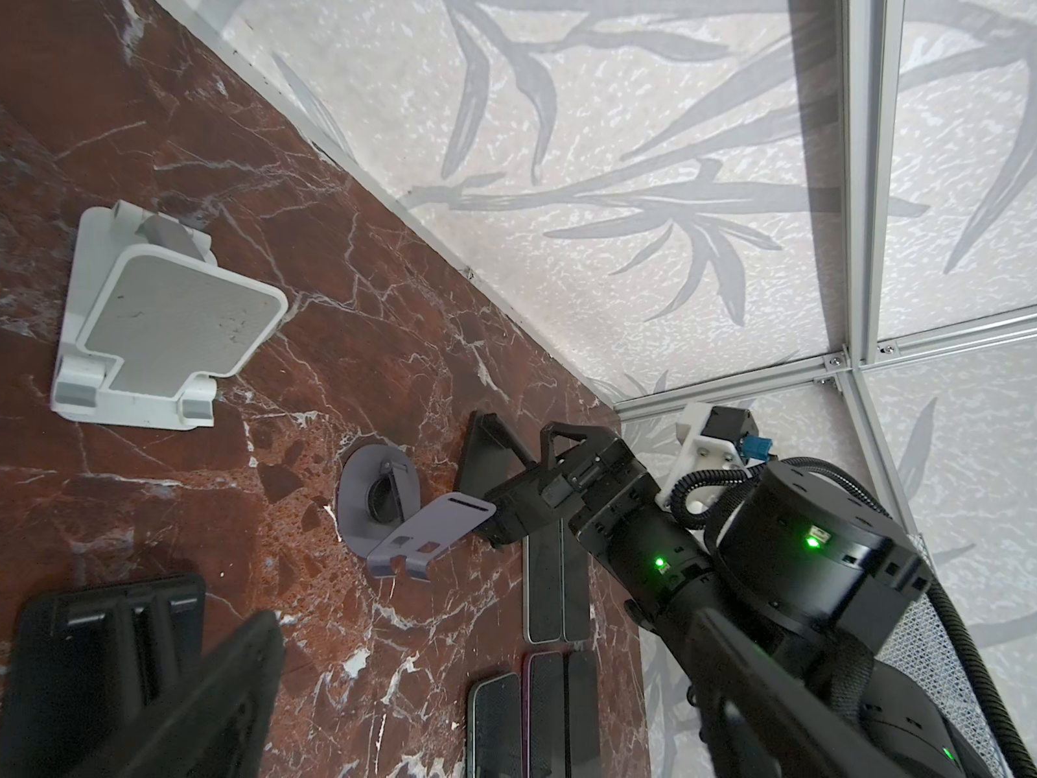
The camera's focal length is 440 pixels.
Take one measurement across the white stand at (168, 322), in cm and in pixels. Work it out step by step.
Actual size ≈ 9.9 cm
Edges: (65, 305), (266, 339)
Size in pixels = √((266 − 65)² + (339 − 305)²) = 204 px
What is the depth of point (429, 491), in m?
0.396
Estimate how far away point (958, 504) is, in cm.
58.2
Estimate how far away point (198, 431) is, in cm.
25.7
